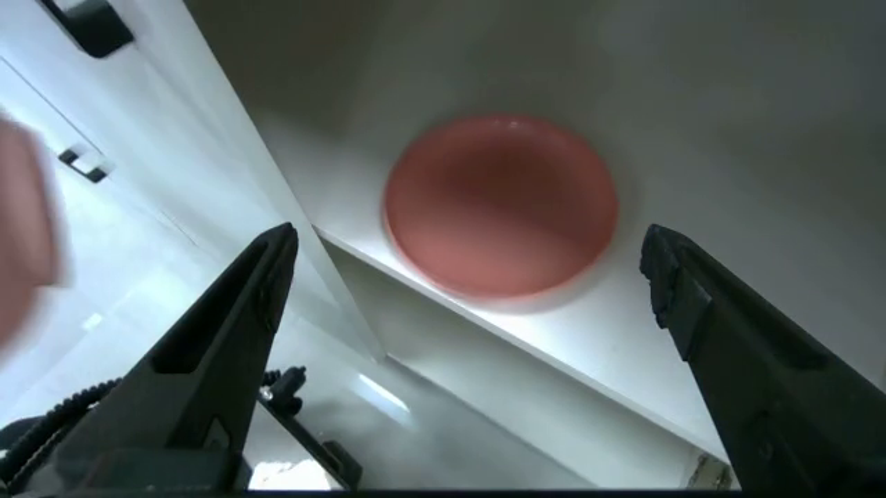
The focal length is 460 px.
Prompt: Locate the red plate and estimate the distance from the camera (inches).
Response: (501,204), 12.9 in

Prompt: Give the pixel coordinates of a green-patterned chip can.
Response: The camera can't see the green-patterned chip can from here.

